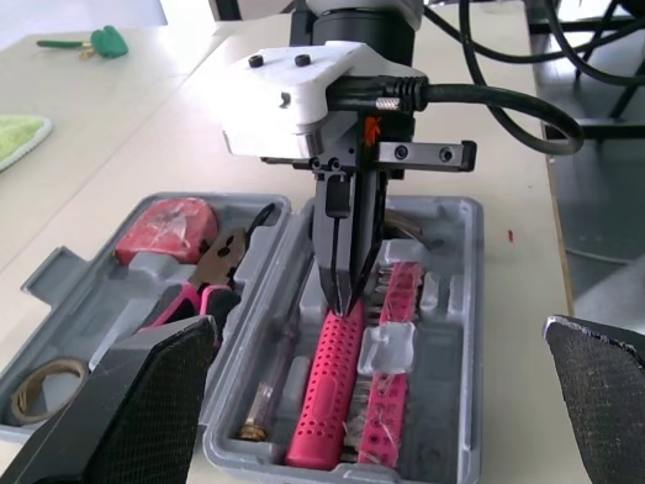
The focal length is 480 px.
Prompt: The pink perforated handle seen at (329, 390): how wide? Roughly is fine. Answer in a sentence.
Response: I'd estimate 22 mm.

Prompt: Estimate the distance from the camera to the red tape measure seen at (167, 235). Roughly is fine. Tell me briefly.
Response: About 318 mm.

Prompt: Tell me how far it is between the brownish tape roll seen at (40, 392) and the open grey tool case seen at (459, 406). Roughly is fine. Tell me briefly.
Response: 217 mm

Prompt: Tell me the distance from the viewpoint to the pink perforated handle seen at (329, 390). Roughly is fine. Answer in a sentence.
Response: It's roughly 223 mm from the lens.

